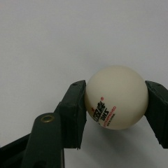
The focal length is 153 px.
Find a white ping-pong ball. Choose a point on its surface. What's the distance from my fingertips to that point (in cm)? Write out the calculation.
Where the fingertips would meet: at (114, 92), depth: about 11.2 cm
White ping-pong ball: at (115, 96), depth: about 6.8 cm
Ahead = object depth - fingertip depth = 6.8 - 11.2 = -4.4 cm
Right of the fingertips: about -0.3 cm
Down from the fingertips: about -0.1 cm
Straight-line distance = sqrt(ahead^2 + right^2 + down^2) = sqrt((-4.4)^2 + (-0.3)^2 + (-0.1)^2) = 4.4 cm
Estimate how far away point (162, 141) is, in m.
0.073
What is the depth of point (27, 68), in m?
0.139
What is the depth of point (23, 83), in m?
0.133
